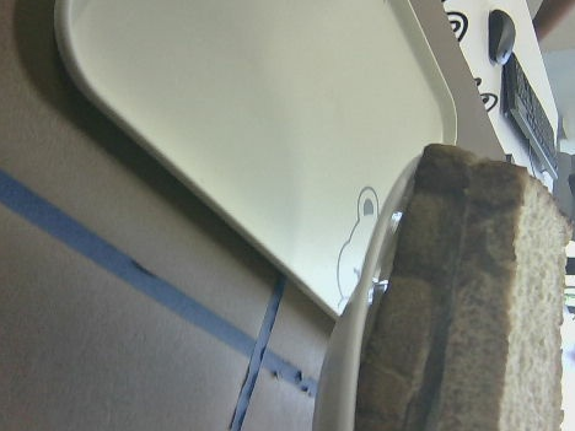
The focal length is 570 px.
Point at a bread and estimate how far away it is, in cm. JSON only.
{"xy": [461, 366], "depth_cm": 14.3}
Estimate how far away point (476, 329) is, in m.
0.146
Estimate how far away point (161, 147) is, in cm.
24.5
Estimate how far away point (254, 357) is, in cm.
30.9
